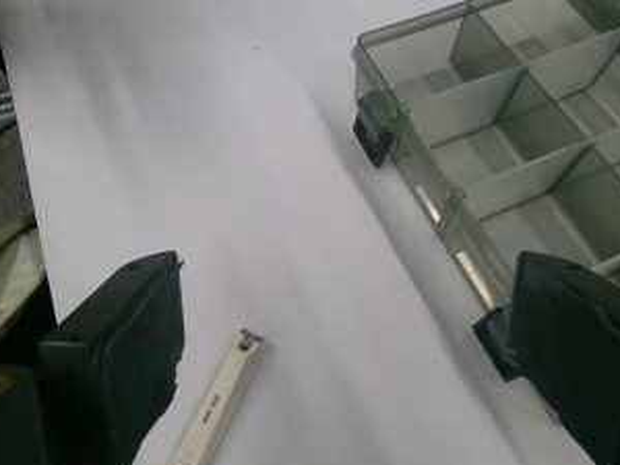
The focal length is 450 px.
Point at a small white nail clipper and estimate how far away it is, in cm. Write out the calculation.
Position in the image: (211, 414)
Opposite edges: (196, 410), (228, 425)
Apparent size = sqrt((228 - 196)**2 + (425 - 410)**2) = 35 px
True size ~ 1.4 cm
Depth = focal length * true size / apparent size = 450 * 1.4 / 35 = 18.0 cm
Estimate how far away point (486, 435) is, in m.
0.181
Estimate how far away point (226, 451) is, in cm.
17.9
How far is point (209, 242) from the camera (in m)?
0.218
